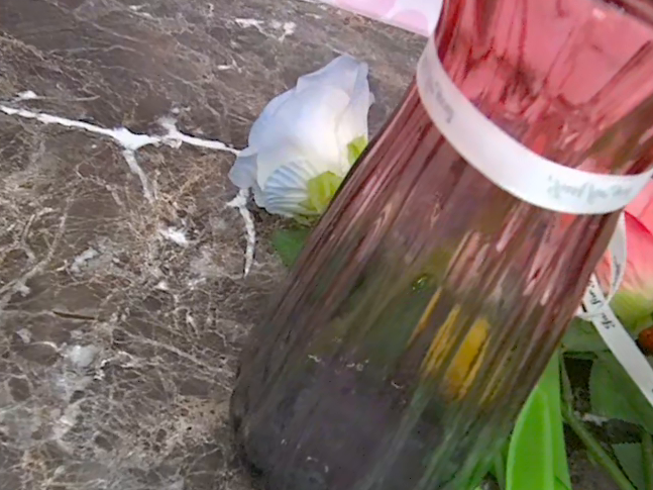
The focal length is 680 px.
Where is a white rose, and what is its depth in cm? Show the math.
Position in the image: (314, 125)
Endpoints: (263, 207), (357, 60)
Size in pixels = √((357 − 263)² + (207 − 60)²) = 174 px
True size ≈ 7.9 cm
Distance = focal length × true size ÷ size in pixels = 680 × 7.9 ÷ 174 = 30.9 cm
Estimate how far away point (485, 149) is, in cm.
14.6
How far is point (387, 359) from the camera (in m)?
0.191
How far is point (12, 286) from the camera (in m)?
0.294
